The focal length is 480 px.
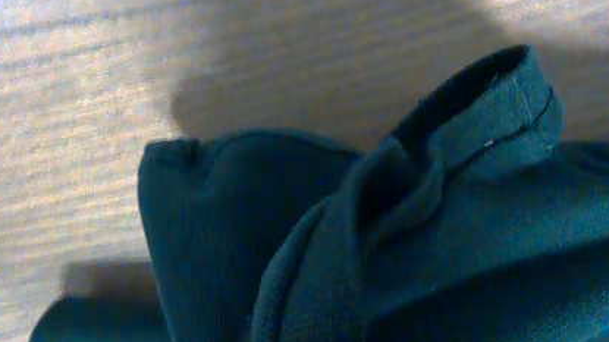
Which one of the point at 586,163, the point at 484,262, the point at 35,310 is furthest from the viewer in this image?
the point at 35,310

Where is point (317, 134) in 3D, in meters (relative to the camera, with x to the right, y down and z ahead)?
(0.005, -0.015, 0.198)

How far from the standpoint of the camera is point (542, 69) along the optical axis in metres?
0.193

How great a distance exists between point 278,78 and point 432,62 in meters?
0.063

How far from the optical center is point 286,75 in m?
0.197

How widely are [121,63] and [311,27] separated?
0.082 meters

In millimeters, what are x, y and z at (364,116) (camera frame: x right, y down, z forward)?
(25, -22, 197)

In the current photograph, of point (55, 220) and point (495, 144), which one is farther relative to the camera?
point (55, 220)

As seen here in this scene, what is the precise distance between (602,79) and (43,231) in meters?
0.243

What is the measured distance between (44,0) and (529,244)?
21.6cm

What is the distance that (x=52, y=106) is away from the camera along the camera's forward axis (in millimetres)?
201

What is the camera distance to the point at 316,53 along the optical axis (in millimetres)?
196

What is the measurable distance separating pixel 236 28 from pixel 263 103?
3.3 cm

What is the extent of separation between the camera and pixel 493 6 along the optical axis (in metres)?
0.192

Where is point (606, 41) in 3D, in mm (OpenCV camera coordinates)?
(120, -51, 191)

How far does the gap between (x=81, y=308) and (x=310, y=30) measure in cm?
15.3

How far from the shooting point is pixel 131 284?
0.678 ft

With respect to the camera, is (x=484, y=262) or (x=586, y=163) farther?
(x=586, y=163)

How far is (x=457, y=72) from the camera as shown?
0.176 m

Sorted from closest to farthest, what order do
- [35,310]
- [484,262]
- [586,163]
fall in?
[484,262] < [586,163] < [35,310]

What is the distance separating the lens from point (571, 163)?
0.613 feet

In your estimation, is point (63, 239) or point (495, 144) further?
point (63, 239)

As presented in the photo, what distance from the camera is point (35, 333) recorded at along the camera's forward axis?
199 millimetres
